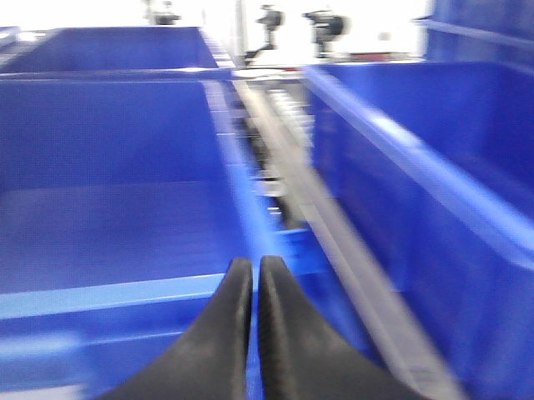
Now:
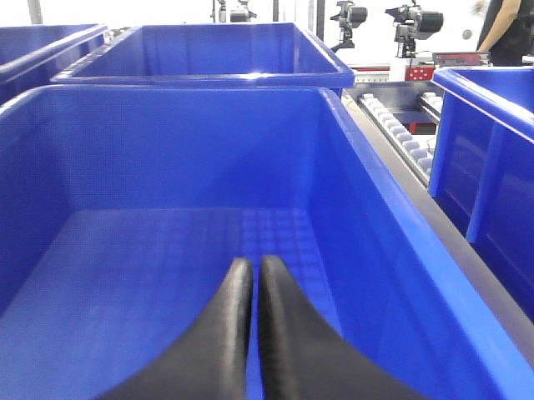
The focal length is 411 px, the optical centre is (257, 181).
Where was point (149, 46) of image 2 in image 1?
[68, 46]
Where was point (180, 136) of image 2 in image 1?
[95, 122]
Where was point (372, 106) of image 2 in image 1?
[278, 99]
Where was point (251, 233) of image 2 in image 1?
[160, 201]
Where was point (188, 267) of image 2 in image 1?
[105, 228]
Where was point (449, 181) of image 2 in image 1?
[318, 154]
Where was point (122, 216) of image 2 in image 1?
[46, 193]
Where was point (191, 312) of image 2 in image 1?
[105, 257]
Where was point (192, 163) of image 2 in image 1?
[107, 146]
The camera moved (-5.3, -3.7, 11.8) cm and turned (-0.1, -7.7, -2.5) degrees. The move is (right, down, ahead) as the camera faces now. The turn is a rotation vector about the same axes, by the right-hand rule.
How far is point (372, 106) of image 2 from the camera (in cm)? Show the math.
Match in image 1: (278, 99)
Lens distortion: small
With the camera's turn undone = (278, 99) rotated by (0.1, 7.7, 2.5) degrees = (338, 99)
Shift in x = 338 - 372 = -34 px
Pixels from centre = 338 - 257 = 81 px
Depth = (focal length × move right - pixels from centre × move ahead) / shift = (411 × (-5.3) - 81 × 11.8) / (-34) = (-2178.3 - 955.8) / (-34) = -3134.1 / (-34) = 92.2 cm
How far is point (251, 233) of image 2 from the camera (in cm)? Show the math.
Match in image 1: (160, 201)
Lens distortion: small
With the camera's turn undone = (160, 201) rotated by (0.1, 7.7, 2.5) degrees = (216, 197)
Shift in y = 197 - 233 = -36 px
Pixels from centre = 197 - 181 = 16 px
Depth = (focal length × move down - pixels from centre × move ahead) / shift = (411 × (-3.7) - 16 × 11.8) / (-36) = (-1520.7 - 188.8) / (-36) = -1709.5 / (-36) = 47.5 cm
